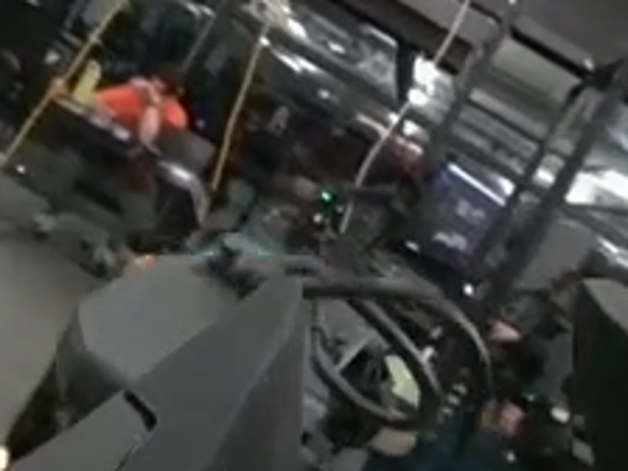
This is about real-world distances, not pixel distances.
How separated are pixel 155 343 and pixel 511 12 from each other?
4.917 metres

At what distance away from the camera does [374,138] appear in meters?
4.895

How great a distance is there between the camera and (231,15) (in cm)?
485.6

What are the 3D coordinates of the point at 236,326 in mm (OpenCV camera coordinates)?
(-8, 9, 93)

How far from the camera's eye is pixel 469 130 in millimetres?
4893

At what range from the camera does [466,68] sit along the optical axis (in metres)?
4.870

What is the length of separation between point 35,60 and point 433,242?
1.980m

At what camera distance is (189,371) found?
0.271ft

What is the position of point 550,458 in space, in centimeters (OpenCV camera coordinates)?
(56.4, 52.6, 217.6)

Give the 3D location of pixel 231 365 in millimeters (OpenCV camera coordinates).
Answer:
(-7, 11, 82)

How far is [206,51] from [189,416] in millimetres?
4928

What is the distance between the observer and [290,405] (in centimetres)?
9.0

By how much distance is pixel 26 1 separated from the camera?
159.78 inches

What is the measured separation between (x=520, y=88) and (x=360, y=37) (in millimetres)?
914

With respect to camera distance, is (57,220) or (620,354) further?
(57,220)

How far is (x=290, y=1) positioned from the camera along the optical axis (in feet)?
15.930

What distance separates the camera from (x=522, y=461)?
2.180 metres

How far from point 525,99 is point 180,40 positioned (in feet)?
6.214

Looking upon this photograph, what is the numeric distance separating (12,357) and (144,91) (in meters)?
1.527
